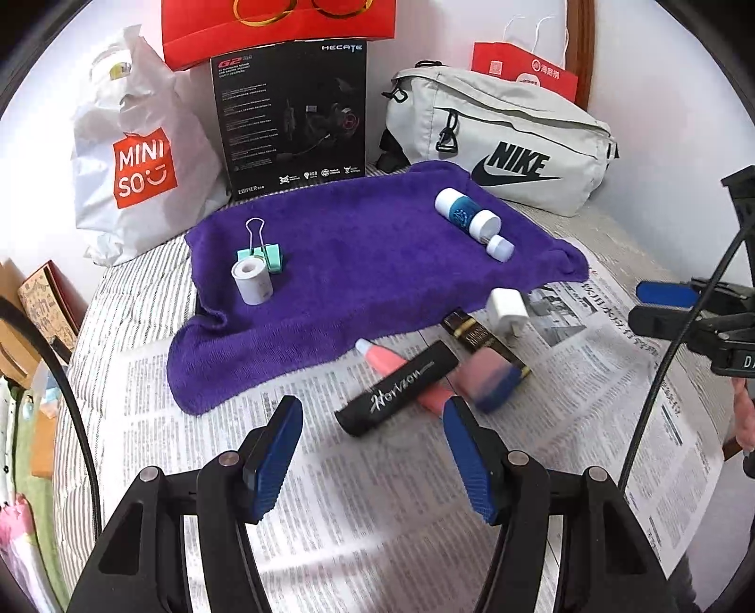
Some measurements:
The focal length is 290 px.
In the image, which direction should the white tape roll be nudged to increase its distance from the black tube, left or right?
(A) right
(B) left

(B) left

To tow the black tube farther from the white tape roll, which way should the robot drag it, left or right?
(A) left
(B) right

(B) right

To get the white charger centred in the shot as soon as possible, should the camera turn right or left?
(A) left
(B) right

(B) right

